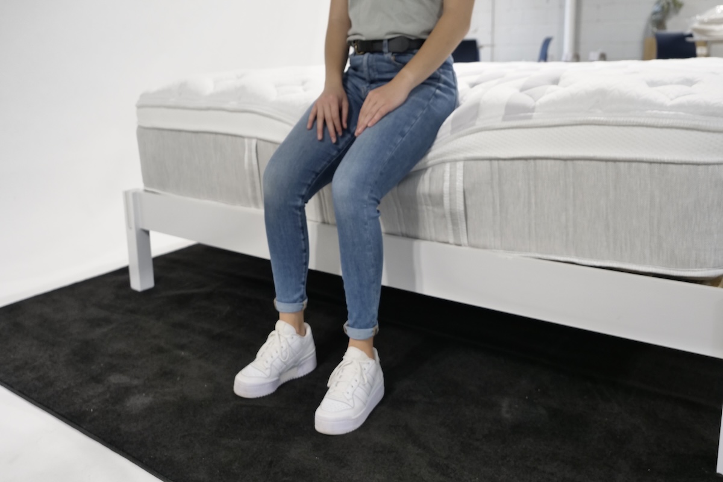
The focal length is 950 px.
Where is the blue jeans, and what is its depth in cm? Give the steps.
Pixel: (350, 184)
Edge pixels: (291, 312), (413, 52)
Size in pixels = sqrt((413 - 291)^2 + (312 - 52)^2) = 287 px
Physical size ≈ 71.1 cm
Depth = focal length * physical size / size in pixels = 950 * 71.1 / 287 = 235.3 cm
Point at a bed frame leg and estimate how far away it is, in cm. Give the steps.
Pixel: (137, 246)
Edge pixels: (130, 190), (143, 290)
Size in pixels = sqrt((143 - 130)^2 + (290 - 190)^2) = 101 px
Physical size ≈ 34.0 cm
Depth = focal length * physical size / size in pixels = 950 * 34.0 / 101 = 319.8 cm
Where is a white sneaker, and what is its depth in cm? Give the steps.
Pixel: (350, 393)
Edge pixels: (328, 434), (375, 348)
Size in pixels = sqrt((375 - 328)^2 + (434 - 348)^2) = 98 px
Physical size ≈ 23.5 cm
Depth = focal length * physical size / size in pixels = 950 * 23.5 / 98 = 227.8 cm
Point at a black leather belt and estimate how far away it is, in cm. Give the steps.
Pixel: (391, 44)
Edge pixels: (349, 44), (423, 42)
Size in pixels = sqrt((423 - 349)^2 + (44 - 42)^2) = 74 px
Physical size ≈ 18.7 cm
Depth = focal length * physical size / size in pixels = 950 * 18.7 / 74 = 240.1 cm
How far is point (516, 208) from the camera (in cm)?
227.4
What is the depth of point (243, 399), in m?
2.43
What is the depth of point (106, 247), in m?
3.82
